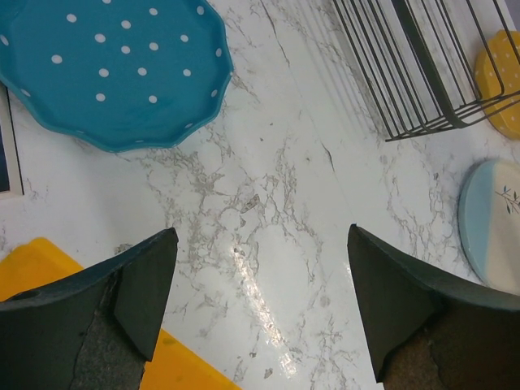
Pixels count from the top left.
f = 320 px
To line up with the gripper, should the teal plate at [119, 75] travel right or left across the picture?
Right

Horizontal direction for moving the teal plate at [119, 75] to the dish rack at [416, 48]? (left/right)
Right

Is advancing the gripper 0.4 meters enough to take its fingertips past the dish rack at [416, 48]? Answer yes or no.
Yes

